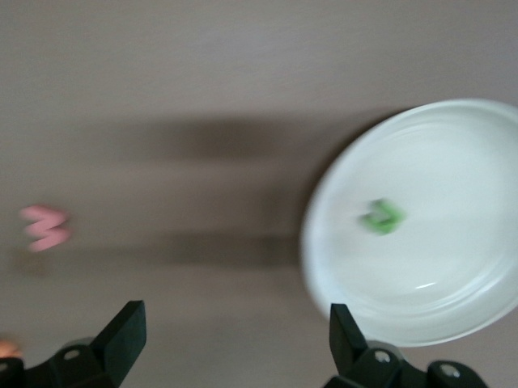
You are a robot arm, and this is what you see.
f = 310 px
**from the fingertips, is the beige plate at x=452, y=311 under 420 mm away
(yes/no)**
yes

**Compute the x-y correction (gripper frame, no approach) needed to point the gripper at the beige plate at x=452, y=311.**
right: 177 mm, down: 52 mm

